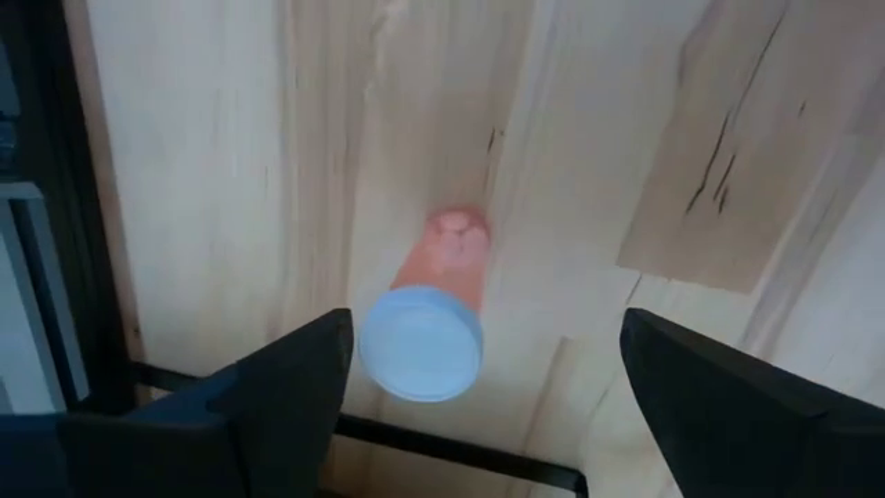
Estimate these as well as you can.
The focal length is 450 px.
What's the depth of the pink medicine bottle near (422, 339) in this frame?
a. 15.8 cm b. 9.4 cm
b. 9.4 cm
Would you say the pink medicine bottle near (422, 339) is left or right of the gripper?
a. right b. left
b. left
